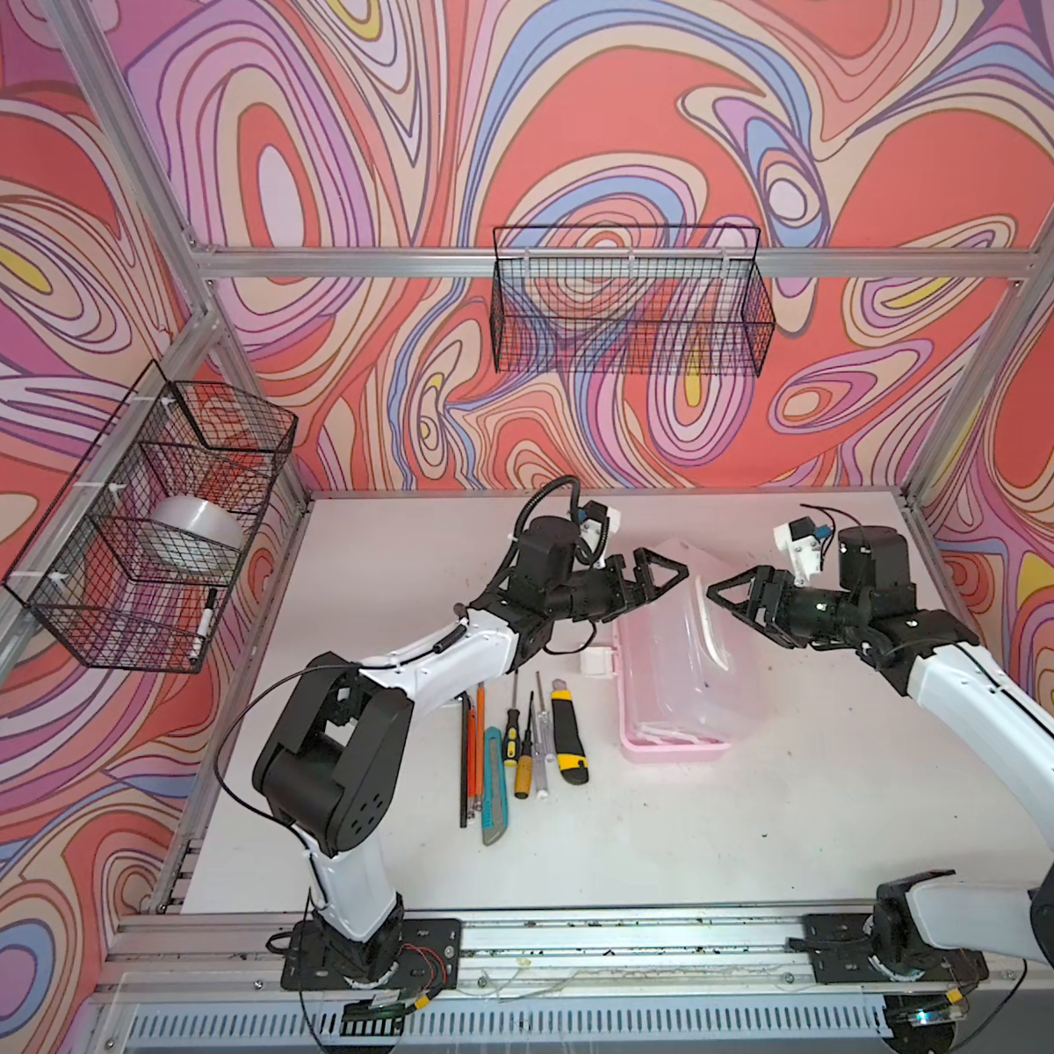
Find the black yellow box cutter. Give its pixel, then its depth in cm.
(573, 763), 88.7 cm
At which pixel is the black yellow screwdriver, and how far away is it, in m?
(511, 739), 0.897 m
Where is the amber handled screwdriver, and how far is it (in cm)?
(523, 777), 86.6 cm
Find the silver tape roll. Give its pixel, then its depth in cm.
(204, 516), 75.1 cm
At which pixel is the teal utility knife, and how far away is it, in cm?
(494, 815), 83.9 cm
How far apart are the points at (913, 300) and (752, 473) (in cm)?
39.9
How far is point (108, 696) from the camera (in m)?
0.77
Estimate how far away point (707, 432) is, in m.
1.19
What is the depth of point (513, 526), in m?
0.69
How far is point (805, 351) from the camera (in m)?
1.05
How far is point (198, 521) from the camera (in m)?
0.75
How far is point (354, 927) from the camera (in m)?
0.61
